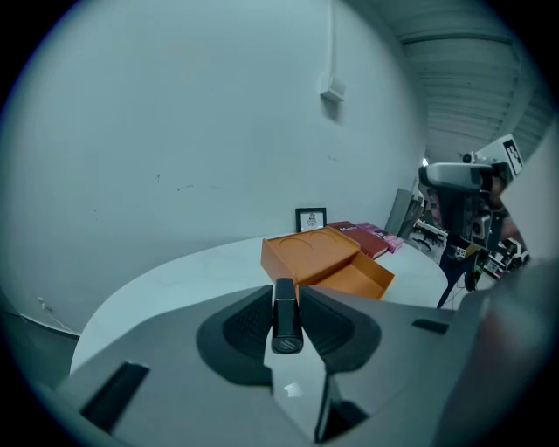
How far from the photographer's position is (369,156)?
1.910 feet

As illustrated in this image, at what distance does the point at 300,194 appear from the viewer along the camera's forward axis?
485 mm

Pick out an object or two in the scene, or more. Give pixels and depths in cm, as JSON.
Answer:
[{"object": "black lipstick tube", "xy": [286, 315], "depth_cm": 8.9}]

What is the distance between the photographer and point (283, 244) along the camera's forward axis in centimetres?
33.0

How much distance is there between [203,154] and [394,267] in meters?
0.703

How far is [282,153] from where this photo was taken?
391 mm

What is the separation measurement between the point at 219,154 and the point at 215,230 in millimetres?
227

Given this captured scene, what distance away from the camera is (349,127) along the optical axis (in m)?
0.457

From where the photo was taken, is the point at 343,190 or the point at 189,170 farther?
the point at 343,190

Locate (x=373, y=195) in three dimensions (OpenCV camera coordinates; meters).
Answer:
(0.590, -0.179, 0.732)

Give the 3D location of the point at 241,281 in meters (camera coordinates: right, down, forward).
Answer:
(-0.092, 0.137, 0.286)

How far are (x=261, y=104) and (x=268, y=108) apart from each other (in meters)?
0.024

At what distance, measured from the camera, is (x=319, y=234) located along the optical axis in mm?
402

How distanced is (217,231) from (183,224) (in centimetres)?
10.6

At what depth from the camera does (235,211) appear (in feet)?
1.312

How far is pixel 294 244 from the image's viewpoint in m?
0.333

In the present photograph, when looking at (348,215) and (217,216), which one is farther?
(348,215)

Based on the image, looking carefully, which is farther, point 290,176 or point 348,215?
point 348,215
